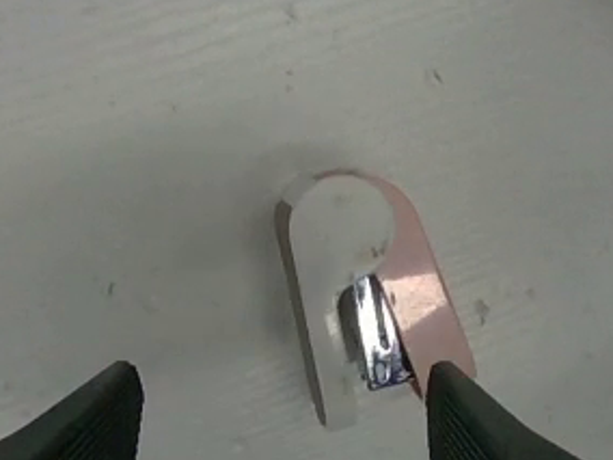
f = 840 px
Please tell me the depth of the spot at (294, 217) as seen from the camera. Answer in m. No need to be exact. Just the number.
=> 0.20
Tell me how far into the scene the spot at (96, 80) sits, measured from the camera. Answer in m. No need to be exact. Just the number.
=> 0.21
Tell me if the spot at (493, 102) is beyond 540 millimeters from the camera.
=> no
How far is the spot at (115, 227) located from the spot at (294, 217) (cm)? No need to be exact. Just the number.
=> 5
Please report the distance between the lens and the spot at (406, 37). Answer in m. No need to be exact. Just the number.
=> 0.22
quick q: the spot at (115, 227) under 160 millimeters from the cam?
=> no
